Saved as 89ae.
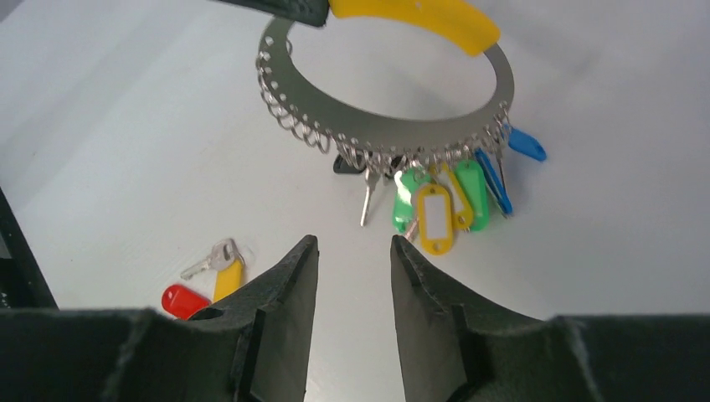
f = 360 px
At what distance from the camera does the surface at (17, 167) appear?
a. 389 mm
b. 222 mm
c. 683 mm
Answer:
a
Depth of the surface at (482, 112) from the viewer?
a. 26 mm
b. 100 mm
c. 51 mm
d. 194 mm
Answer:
d
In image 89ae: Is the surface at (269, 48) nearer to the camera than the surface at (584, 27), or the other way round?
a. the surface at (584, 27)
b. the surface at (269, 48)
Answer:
b
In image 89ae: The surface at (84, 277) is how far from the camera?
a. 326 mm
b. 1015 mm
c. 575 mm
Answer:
a
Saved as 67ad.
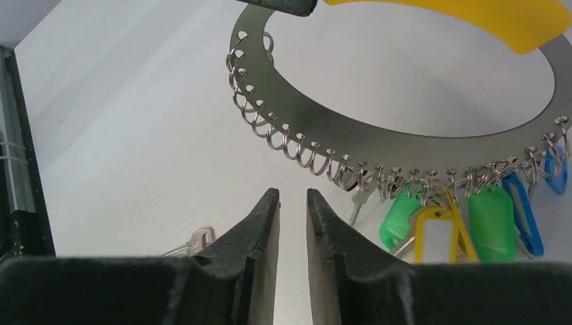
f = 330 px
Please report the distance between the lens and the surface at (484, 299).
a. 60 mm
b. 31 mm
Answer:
b
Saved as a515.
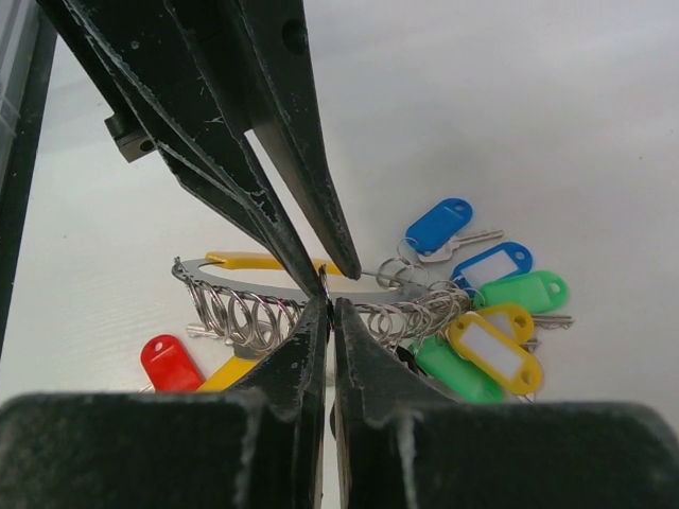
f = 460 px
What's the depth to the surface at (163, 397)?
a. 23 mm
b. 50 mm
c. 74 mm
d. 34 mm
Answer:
d
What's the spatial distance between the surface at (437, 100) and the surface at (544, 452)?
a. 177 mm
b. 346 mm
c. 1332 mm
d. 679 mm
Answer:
b
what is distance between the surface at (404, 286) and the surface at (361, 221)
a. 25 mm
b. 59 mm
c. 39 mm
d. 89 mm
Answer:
b
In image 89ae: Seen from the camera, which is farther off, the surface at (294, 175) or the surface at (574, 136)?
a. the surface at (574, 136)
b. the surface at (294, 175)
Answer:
b
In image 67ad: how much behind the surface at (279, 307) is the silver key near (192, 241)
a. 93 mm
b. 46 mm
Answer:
b
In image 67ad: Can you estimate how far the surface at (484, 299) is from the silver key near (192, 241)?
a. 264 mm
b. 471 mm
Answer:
a
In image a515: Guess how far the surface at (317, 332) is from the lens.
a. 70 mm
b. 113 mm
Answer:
b
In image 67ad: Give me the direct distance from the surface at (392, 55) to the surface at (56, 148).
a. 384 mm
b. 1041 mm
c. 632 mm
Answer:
a
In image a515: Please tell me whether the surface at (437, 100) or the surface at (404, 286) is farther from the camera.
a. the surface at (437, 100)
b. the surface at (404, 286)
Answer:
a
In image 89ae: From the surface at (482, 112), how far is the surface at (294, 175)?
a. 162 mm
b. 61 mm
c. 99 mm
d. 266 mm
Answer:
a
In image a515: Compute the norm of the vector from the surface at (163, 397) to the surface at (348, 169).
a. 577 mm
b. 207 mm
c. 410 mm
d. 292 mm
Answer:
d
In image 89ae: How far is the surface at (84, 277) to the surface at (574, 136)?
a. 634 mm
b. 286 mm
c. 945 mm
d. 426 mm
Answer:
d
